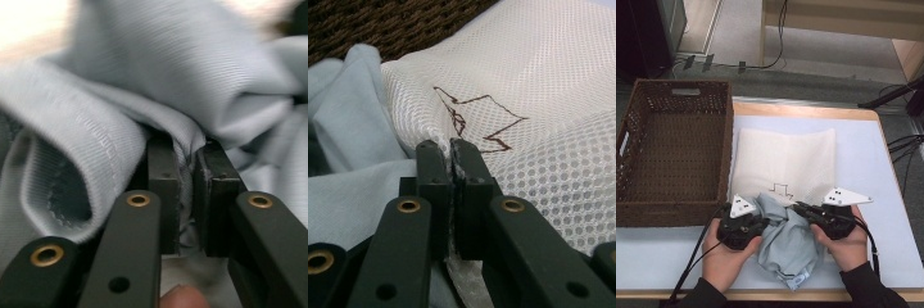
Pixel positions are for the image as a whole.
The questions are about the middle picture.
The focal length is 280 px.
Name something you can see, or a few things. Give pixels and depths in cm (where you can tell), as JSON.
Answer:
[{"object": "garment", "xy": [316, 193], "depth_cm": 9.6}, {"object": "mesh bag", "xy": [592, 128]}]

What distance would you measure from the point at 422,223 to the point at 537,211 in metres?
0.029

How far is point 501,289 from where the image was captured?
0.232 feet

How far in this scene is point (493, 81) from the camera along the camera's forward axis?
0.813 ft

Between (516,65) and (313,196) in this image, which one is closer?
(313,196)

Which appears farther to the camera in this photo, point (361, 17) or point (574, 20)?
point (574, 20)

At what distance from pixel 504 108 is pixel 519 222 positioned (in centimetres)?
16.8

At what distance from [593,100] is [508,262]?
20.2 cm

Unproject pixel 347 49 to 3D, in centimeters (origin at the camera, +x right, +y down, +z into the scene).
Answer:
(-9.6, -8.8, 22.3)

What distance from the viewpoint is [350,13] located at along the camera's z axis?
0.692ft

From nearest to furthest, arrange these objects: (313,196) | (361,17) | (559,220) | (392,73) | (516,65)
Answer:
(313,196)
(559,220)
(392,73)
(361,17)
(516,65)

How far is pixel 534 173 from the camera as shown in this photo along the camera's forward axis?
12.6 centimetres

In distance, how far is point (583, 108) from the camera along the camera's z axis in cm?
22.6

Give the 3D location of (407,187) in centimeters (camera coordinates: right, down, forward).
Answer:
(-1.7, 1.1, 8.6)

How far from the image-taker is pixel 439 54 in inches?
10.82

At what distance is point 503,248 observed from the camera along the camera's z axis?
0.065 m

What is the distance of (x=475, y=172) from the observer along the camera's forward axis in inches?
3.32

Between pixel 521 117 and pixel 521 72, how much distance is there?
2.21 inches
